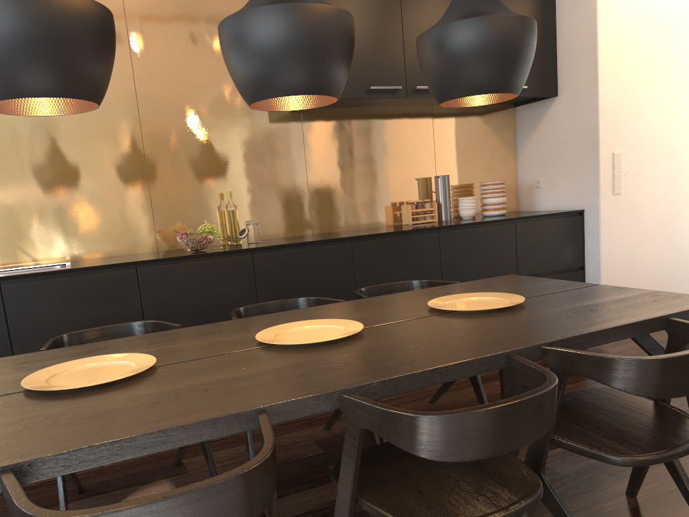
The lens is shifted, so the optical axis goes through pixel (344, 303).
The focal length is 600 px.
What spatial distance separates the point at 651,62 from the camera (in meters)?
4.28

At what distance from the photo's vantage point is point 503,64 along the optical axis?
193 centimetres

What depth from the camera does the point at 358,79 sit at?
12.3 ft

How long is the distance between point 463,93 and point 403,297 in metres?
0.88

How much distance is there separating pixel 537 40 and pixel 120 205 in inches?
123

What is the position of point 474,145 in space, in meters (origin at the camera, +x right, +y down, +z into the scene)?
(1.03, -1.26, 4.74)

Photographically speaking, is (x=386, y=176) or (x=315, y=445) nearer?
(x=315, y=445)

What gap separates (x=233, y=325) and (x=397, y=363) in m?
0.89

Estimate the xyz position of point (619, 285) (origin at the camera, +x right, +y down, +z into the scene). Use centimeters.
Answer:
(204, -13, 441)

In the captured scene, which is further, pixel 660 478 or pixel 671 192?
pixel 671 192

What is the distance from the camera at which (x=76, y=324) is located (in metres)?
3.02

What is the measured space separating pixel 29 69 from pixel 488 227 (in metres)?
3.14

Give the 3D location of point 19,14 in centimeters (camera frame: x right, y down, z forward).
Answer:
(-73, -65, 134)

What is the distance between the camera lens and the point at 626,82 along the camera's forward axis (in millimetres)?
4201

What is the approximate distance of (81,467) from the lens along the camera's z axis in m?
1.16

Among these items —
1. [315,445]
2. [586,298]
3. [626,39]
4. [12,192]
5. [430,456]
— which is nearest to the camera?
[430,456]

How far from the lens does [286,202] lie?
415cm

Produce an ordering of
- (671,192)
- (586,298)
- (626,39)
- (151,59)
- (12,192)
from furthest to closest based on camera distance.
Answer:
(671,192) → (626,39) → (151,59) → (12,192) → (586,298)

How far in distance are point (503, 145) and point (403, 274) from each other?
5.88ft

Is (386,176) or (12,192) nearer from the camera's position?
(12,192)

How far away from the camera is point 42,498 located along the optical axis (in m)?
2.47

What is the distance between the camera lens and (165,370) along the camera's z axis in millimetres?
1673

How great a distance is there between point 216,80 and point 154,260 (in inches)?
55.7
